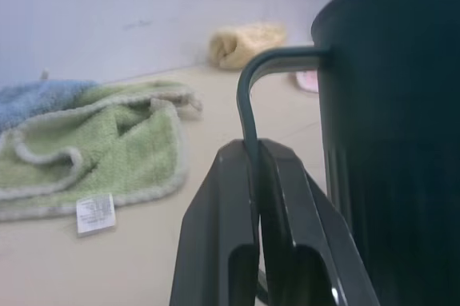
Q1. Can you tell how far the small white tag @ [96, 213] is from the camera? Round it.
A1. 8 inches

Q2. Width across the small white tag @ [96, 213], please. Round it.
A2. 1 inch

